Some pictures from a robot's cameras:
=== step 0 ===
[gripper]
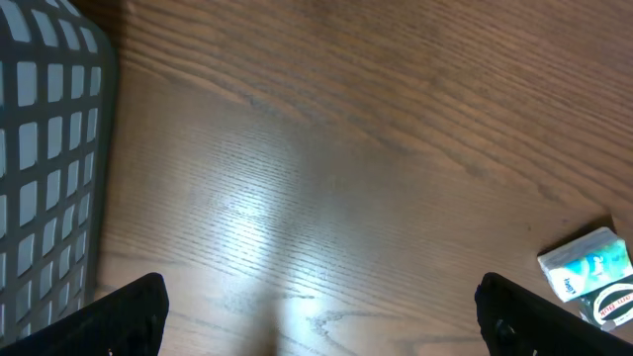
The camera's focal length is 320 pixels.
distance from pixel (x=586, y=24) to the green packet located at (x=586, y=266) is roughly 235 millimetres
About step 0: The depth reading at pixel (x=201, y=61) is 277 millimetres.
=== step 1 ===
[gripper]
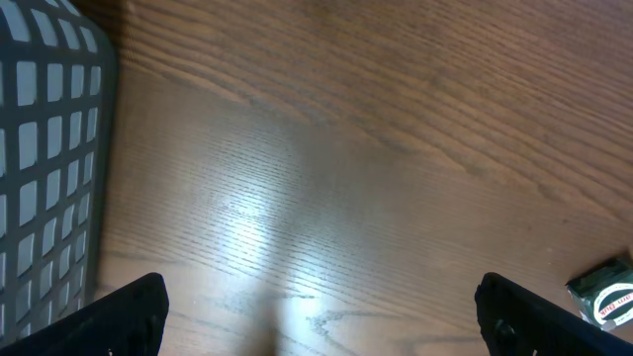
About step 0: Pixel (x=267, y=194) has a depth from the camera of 316 millimetres.
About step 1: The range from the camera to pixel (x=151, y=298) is 90 millimetres.
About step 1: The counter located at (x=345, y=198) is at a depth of 327 millimetres.
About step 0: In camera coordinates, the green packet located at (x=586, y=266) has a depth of 326 millimetres.
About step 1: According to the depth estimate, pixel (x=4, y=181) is 169 millimetres from the camera.
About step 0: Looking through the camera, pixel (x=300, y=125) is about 298 millimetres away.
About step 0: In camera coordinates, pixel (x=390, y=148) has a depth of 309 millimetres.
